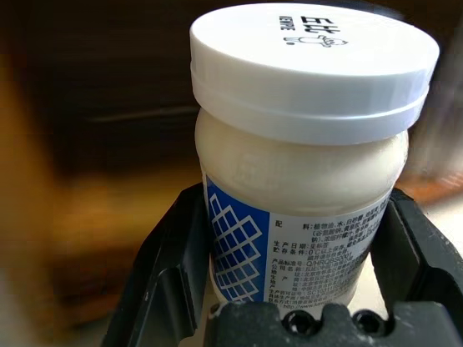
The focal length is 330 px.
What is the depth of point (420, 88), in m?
0.061
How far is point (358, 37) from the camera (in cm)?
7.1
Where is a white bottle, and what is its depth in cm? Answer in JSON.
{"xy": [310, 91], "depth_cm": 5.4}
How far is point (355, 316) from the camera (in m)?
0.063
